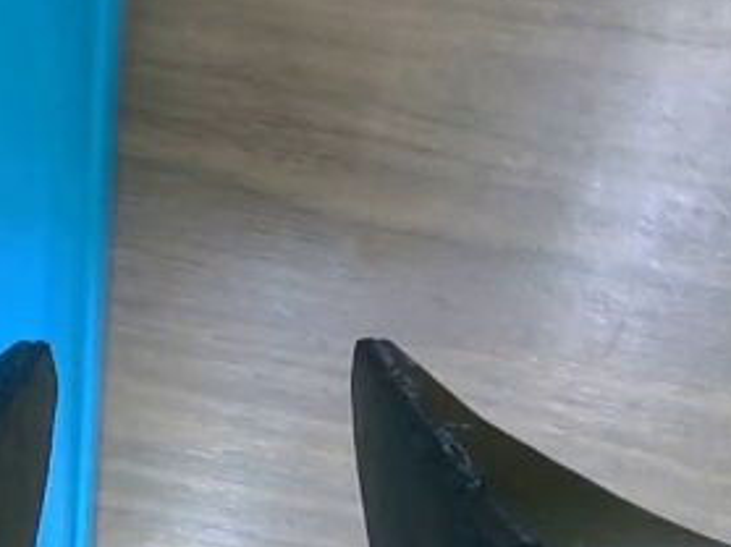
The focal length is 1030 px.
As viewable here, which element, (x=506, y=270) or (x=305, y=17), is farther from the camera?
(x=506, y=270)

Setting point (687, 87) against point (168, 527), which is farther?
point (168, 527)

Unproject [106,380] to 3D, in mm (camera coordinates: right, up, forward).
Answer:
(-48, -20, 182)

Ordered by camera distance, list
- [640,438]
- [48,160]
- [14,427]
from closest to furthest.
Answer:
[14,427], [48,160], [640,438]

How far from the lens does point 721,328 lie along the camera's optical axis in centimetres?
18.0

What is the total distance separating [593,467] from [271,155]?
83 mm

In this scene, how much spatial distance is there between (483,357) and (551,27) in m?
0.058

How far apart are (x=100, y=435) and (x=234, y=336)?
0.034 metres

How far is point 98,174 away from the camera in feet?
0.531

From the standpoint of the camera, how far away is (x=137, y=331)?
0.178 m

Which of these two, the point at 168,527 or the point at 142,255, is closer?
the point at 142,255

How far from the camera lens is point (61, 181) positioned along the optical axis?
16.3 cm

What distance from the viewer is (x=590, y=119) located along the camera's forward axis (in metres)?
0.162

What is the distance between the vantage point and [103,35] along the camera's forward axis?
15.0 cm

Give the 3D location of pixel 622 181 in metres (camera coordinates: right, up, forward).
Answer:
(0.039, 0.015, 0.167)

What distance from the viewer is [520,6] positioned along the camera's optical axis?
0.504 ft

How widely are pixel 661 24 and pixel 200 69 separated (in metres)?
0.069

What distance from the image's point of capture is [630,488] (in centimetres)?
19.5

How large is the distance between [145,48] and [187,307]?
4.6 centimetres

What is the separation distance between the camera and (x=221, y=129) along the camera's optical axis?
6.34 inches

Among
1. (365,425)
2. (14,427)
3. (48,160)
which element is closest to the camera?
(14,427)

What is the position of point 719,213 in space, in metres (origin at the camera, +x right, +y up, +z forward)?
(0.055, 0.010, 0.170)

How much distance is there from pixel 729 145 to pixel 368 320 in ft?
0.207
